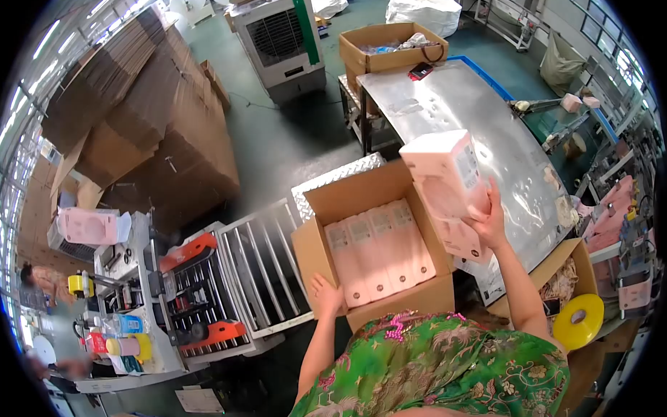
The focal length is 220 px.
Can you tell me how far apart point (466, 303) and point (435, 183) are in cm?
71.2

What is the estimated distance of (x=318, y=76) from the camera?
5.840 ft

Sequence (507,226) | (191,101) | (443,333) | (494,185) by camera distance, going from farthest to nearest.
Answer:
1. (191,101)
2. (507,226)
3. (494,185)
4. (443,333)

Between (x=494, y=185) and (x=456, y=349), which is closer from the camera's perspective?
(x=456, y=349)

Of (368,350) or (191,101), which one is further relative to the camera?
(191,101)

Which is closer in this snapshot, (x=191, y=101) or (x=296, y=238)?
(x=296, y=238)

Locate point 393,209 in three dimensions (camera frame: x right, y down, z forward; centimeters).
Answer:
(23.9, 0.3, 86.0)

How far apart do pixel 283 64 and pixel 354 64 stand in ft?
2.742

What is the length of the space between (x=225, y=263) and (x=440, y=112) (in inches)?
49.03

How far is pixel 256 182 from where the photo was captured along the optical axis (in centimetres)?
171.3

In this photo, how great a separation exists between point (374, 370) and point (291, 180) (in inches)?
60.76

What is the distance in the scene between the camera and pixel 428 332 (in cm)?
26.7

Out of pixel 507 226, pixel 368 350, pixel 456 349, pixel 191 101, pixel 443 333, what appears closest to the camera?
pixel 456 349

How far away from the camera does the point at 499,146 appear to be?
2.402 ft

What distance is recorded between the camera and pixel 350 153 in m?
1.711

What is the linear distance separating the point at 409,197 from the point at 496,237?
0.485m

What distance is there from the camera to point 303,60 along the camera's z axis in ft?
5.013

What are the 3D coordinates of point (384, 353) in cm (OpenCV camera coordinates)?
(7.3, 20.7, 26.3)

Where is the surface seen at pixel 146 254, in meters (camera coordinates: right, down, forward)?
(-0.772, 0.192, 0.661)

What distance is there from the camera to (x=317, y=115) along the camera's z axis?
6.517ft

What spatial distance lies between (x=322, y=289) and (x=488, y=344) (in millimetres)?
521

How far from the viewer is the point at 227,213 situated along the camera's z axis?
177.5 cm

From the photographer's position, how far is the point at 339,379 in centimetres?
24.1
